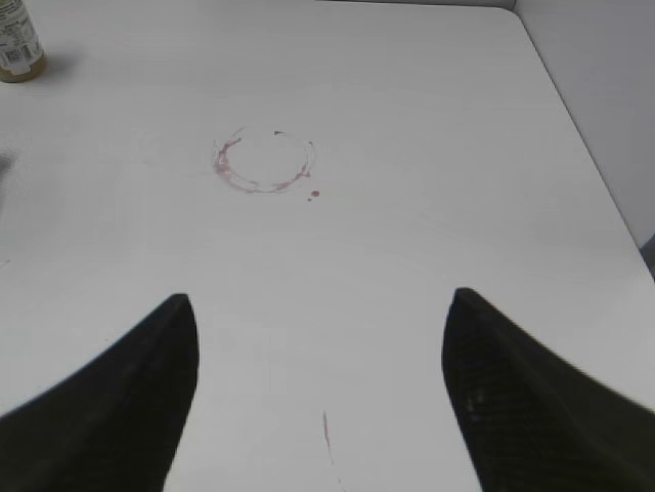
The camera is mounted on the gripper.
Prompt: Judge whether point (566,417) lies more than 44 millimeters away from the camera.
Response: yes

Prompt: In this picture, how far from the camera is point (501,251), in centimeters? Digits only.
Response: 40.7

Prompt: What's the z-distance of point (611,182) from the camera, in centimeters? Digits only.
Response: 46.1

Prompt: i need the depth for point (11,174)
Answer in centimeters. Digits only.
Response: 42.0

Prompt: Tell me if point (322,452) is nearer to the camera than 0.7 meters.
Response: yes

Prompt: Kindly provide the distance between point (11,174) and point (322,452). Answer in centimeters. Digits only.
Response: 33.6

